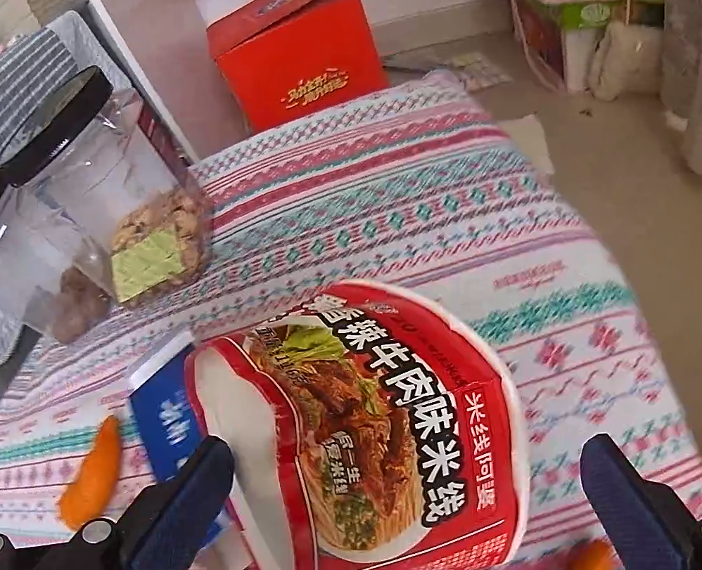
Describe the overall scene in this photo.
A gripper's dark fingers reach in over a surface covered with a colourful patterned cloth, where a red and white tub with Chinese writing sits beside a blue and white box and an orange item. Clear jars with dark lids stand on the left. A bright red box is at the back, and a beige floor with some clutter is visible at the upper right.
What's the 3D distance the point at [143, 188] to the red noodle cup near [380, 446]?
23.4cm.
Work out whether the small blue carton near [162, 418] or the point at [304, 448] is the more distant one.
The small blue carton near [162, 418].
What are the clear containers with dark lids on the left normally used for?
Storing food or small items
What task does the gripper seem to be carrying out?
Picking up or placing the instant noodle tub
